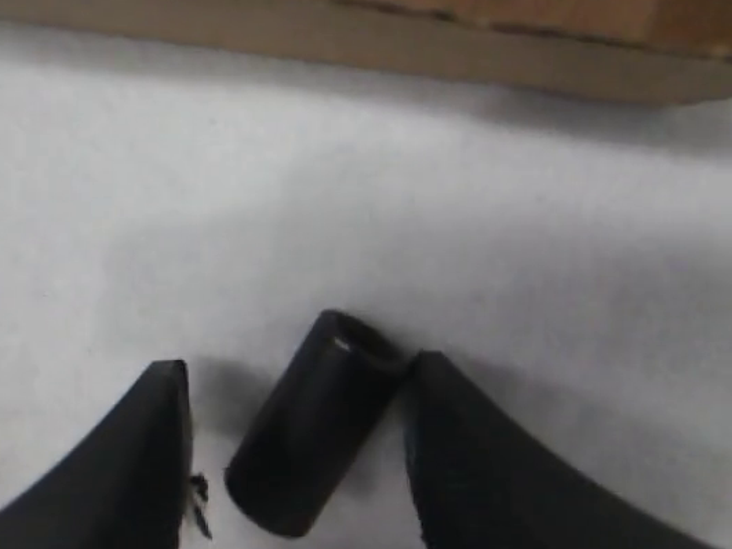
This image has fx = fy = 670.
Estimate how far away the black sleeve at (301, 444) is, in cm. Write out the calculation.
True span ≈ 3.8 cm
Edge pixels: (254, 521), (374, 328)
Span in the image = √((374 − 254)² + (521 − 328)²) = 227 px
Distance from the camera = focal length × true span / span in the image = 670 × 3.8 / 227 = 11.2 cm
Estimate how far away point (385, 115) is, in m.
0.119
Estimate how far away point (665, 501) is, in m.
0.115
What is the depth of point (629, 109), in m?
0.113
